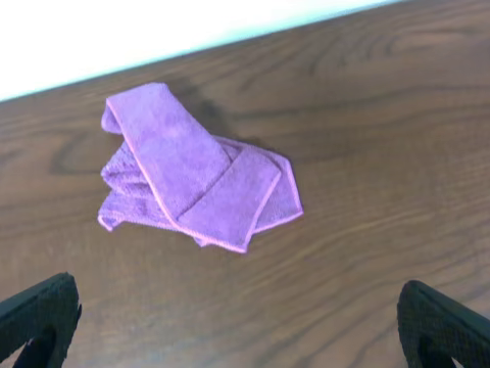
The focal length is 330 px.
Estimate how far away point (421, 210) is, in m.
0.300
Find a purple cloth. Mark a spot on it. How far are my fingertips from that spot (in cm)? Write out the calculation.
Where the fingertips would meet: at (235, 304), depth ≈ 9.5 cm
Purple cloth: at (199, 184), depth ≈ 28.5 cm
Forward = object depth - fingertip depth = 28.5 - 9.5 = 19.0 cm
Right of the fingertips ≈ -3.1 cm
Down from the fingertips ≈ -3.3 cm
Distance = sqrt(forward^2 + right^2 + down^2) = sqrt(19.0^2 + (-3.1)^2 + (-3.3)^2) = 19.5 cm
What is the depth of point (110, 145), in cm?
33.9
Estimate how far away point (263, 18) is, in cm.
35.0
